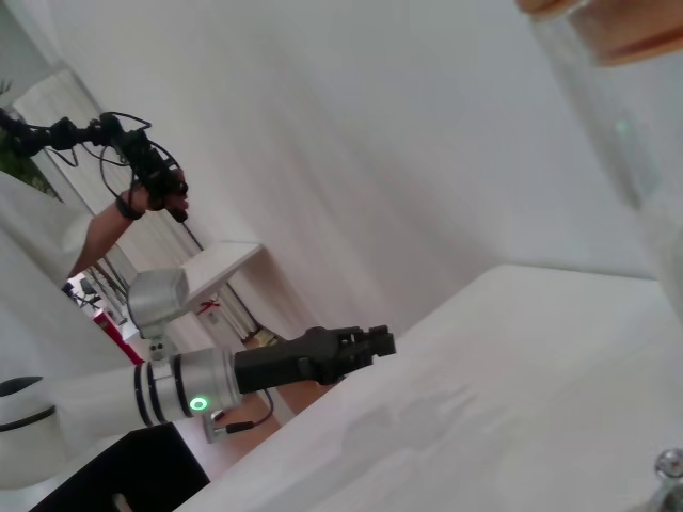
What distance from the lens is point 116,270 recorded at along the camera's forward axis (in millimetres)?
3516

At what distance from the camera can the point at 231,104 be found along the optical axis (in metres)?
1.46

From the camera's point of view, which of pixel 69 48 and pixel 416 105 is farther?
pixel 69 48

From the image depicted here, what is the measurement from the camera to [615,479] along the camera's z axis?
47.4 cm

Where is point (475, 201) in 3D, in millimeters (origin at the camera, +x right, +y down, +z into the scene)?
(174, -78, 888)

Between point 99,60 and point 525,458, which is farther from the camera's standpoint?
point 99,60

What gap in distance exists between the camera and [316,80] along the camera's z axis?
106.0cm

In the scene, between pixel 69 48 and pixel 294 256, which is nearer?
pixel 294 256

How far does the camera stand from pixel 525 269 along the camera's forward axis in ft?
2.82

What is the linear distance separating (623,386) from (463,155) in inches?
15.22

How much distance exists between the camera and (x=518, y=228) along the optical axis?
843mm

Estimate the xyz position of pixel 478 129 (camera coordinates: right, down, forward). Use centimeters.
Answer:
(15.8, -15.6, 78.9)

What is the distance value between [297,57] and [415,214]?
1.063ft

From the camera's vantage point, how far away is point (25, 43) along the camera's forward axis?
11.362ft

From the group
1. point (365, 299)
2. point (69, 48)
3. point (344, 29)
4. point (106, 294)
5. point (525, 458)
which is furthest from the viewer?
point (106, 294)

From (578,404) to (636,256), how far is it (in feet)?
0.70

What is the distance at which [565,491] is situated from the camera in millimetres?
488

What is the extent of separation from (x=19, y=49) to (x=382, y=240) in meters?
3.04

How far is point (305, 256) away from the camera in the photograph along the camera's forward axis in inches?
66.22

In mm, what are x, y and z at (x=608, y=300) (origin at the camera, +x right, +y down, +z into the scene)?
(274, 45, 687)

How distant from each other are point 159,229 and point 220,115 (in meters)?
1.81

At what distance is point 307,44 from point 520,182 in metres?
0.43

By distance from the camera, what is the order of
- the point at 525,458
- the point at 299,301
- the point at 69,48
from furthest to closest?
the point at 69,48, the point at 299,301, the point at 525,458
